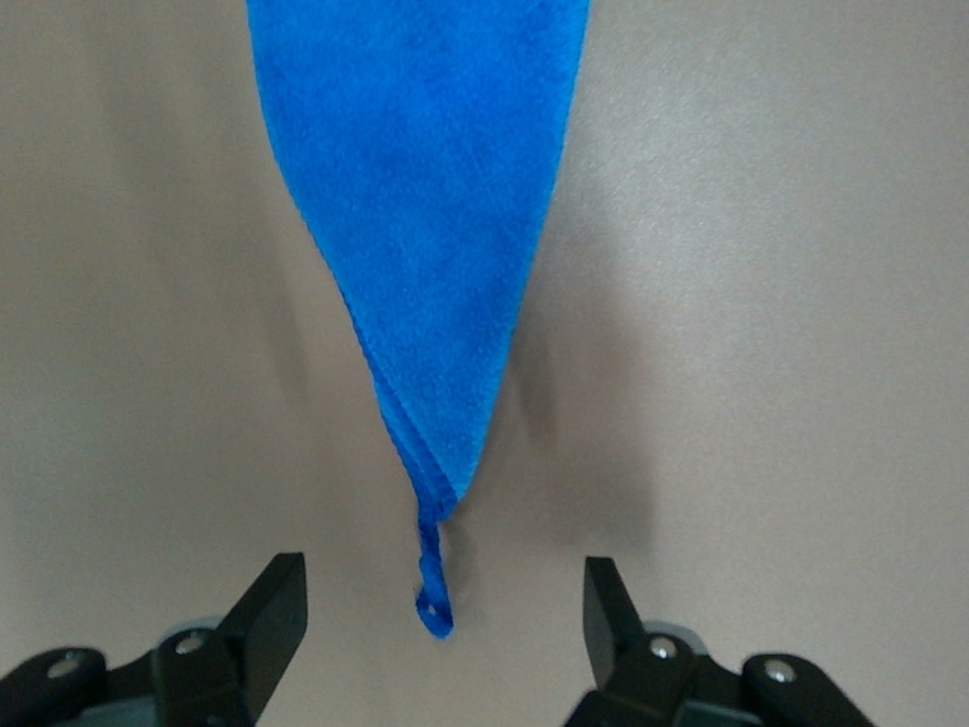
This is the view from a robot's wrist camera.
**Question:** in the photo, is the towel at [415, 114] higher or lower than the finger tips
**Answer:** Higher.

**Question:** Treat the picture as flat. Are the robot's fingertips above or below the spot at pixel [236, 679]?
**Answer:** Above.

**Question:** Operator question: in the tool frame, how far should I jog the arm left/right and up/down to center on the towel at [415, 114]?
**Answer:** 1.0 cm to the left / 13.0 cm up.

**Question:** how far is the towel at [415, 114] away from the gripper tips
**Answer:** 13.1 cm.

